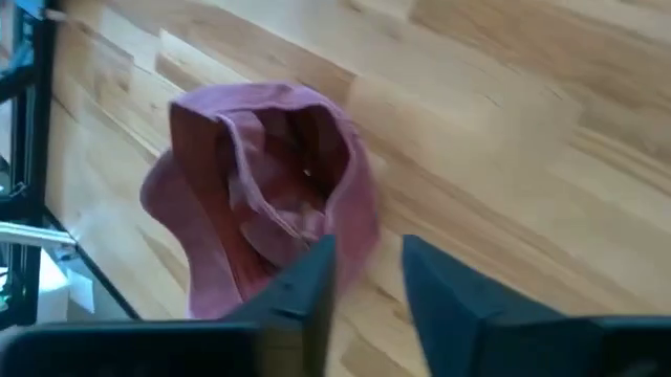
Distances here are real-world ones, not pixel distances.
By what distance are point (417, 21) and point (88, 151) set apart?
18.64 inches

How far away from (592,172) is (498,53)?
0.281ft

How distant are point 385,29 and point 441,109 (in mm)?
68

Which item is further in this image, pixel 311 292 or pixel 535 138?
pixel 535 138

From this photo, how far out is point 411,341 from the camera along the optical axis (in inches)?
10.10

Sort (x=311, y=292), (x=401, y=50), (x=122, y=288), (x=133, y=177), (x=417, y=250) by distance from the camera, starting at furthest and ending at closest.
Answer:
(x=122, y=288) > (x=133, y=177) > (x=401, y=50) > (x=417, y=250) > (x=311, y=292)

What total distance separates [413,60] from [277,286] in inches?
7.79

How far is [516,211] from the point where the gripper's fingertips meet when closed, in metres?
0.137

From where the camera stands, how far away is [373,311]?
26.9 cm

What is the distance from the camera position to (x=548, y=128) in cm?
19.2

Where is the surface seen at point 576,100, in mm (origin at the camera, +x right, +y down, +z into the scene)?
(128, -50, 184)

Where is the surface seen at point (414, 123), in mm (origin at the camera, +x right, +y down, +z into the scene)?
(49, -46, 230)

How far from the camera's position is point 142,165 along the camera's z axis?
1.317 ft

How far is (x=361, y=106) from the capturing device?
24.8 centimetres

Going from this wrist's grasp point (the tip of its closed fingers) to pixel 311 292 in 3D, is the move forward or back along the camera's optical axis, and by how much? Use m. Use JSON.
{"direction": "back", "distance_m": 0.043}

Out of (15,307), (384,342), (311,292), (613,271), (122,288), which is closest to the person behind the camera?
(311,292)

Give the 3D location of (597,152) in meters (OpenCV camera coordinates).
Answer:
(0.139, -0.021, 0.183)

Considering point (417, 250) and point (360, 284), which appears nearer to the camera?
point (417, 250)

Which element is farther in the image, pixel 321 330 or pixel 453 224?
pixel 453 224

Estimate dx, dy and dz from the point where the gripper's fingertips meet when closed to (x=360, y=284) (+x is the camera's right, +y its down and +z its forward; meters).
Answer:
(0.004, 0.056, 0.161)

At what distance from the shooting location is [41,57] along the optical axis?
0.463 metres

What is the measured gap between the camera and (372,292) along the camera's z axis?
0.266 m

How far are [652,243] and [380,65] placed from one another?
0.189 metres

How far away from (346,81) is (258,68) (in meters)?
0.088

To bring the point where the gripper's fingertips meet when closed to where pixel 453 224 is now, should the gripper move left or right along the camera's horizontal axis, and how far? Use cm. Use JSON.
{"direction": "right", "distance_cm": 6.4}

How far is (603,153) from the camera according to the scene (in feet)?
0.596

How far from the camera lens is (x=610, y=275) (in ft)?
0.616
